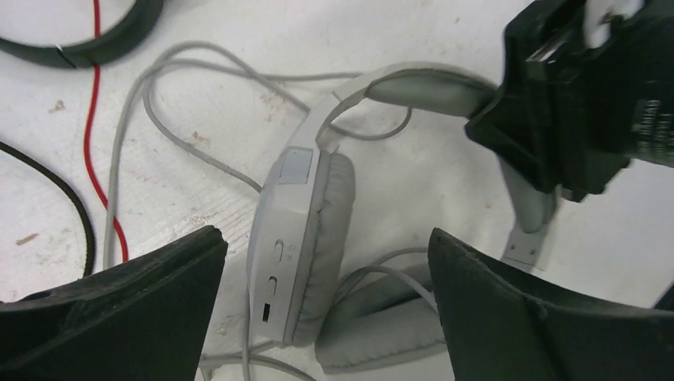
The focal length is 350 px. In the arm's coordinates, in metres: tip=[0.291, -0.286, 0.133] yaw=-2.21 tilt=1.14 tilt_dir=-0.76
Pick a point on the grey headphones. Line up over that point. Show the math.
Grey headphones: pixel (303, 213)
Going straight down, the gripper lands at: (311, 240)
Gap right in the picture ≈ -0.005 m
Gap up in the picture ≈ 0.013 m
Picture right, in the arm's axes = (cos(yaw), sin(yaw)) = (cos(-2.21), sin(-2.21)) = (-0.597, -0.803)
Picture up, in the arm's axes = (-sin(yaw), cos(yaw)) = (0.803, -0.597)
Move = gap right × picture right + gap up × picture up = -0.005 × (-0.597, -0.803) + 0.013 × (0.803, -0.597) = (0.013, -0.004) m
Target = tip + move = (0.291, -0.286) + (0.013, -0.004) = (0.304, -0.290) m
Length of the move = √(0.013² + (-0.004)²) = 0.014 m
Lined up before the move (within 0.02 m)? 0.014 < 0.02, so yes
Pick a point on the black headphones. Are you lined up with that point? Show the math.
Black headphones: pixel (85, 55)
Going straight down, the gripper lands at: (311, 240)
Gap right in the picture ≈ -0.148 m
Gap up in the picture ≈ 0.128 m
Picture right, in the arm's axes = (cos(yaw), sin(yaw)) = (cos(-2.21), sin(-2.21)) = (-0.597, -0.803)
Picture up, in the arm's axes = (-sin(yaw), cos(yaw)) = (0.803, -0.597)
Move = gap right × picture right + gap up × picture up = -0.148 × (-0.597, -0.803) + 0.128 × (0.803, -0.597) = (0.191, 0.042) m
Target = tip + move = (0.291, -0.286) + (0.191, 0.042) = (0.482, -0.244) m
Length of the move = √(0.191² + 0.042²) = 0.196 m
Lined up (within 0.02 m)? 0.196 ≥ 0.02, so no
